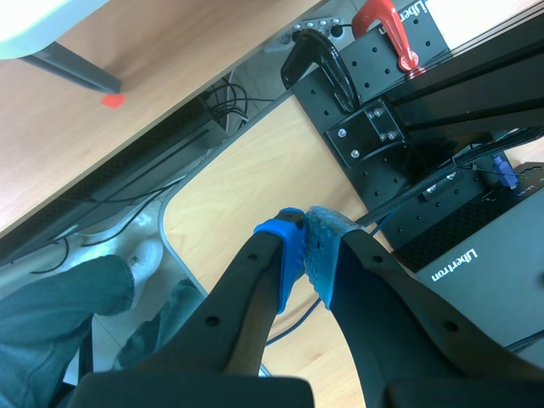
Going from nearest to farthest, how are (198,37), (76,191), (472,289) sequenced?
1. (472,289)
2. (198,37)
3. (76,191)

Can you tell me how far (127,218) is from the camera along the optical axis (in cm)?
115.5

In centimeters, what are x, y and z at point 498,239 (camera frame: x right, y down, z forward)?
(24.9, 3.1, 36.8)

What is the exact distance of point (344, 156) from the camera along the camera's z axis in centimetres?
41.5

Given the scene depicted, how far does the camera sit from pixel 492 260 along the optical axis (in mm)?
371

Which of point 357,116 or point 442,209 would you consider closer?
point 357,116

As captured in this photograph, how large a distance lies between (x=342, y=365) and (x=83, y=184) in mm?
507

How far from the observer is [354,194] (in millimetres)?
437

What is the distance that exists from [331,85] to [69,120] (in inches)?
12.93

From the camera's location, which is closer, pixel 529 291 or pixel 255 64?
pixel 529 291

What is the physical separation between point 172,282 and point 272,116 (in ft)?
3.12

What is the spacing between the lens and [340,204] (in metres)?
0.44

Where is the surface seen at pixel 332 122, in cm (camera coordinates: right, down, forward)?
(7.2, -11.0, 41.4)

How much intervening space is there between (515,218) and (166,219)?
408 millimetres

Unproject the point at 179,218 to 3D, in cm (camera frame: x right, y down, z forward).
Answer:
(-12.0, 1.0, 42.4)

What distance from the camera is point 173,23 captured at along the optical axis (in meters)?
0.40

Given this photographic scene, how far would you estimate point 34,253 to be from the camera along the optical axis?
3.145ft

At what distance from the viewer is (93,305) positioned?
34.68 inches

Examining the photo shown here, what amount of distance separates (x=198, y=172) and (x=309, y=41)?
0.21 meters

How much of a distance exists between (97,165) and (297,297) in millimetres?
318

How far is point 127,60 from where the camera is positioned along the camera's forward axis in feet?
1.33

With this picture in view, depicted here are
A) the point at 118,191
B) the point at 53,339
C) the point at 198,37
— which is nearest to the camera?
the point at 198,37

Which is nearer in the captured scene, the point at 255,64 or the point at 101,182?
the point at 101,182
